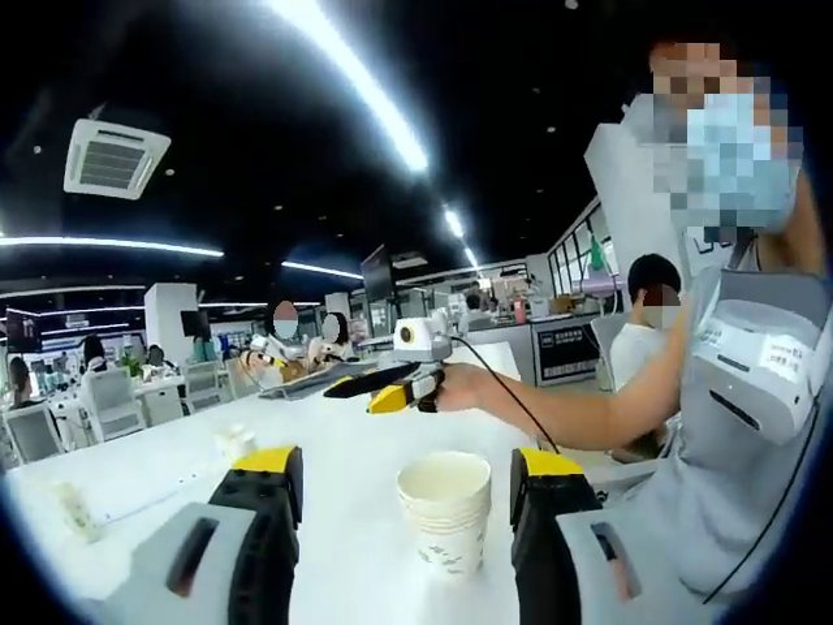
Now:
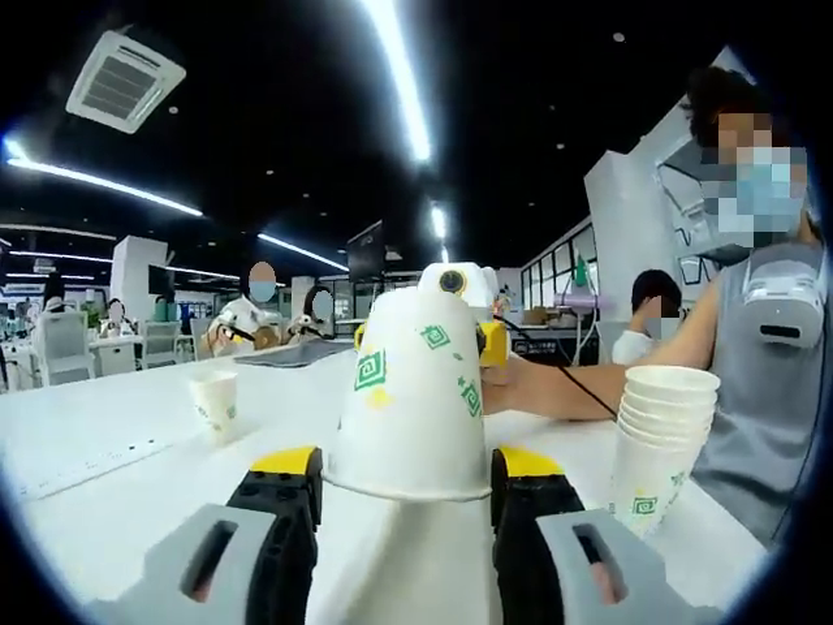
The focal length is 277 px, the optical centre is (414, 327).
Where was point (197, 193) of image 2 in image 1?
[212, 237]
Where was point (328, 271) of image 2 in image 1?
[358, 285]
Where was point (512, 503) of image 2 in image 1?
on the gripper
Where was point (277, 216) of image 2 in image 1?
[297, 244]
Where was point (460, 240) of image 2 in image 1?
[479, 236]
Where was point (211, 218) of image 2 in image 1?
[233, 255]
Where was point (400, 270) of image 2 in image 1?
[429, 273]
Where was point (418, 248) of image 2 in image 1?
[440, 249]
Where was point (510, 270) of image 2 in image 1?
[537, 256]
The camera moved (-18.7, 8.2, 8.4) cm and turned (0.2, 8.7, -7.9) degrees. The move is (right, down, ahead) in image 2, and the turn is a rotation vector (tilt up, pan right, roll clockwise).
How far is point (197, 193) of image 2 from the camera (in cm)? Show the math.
Match in image 1: (212, 237)
Lens distortion: too large to triangulate
Depth ≈ 258.6 cm
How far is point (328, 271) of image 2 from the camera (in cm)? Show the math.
Match in image 1: (358, 285)
Lens distortion: small
Corrected for the turn = (358, 285) rotated by (-0.2, -8.7, 7.9) degrees = (319, 274)
Parallax in x = 319 − 328 = -9 px, too small to triangulate
Depth ≈ 571.3 cm
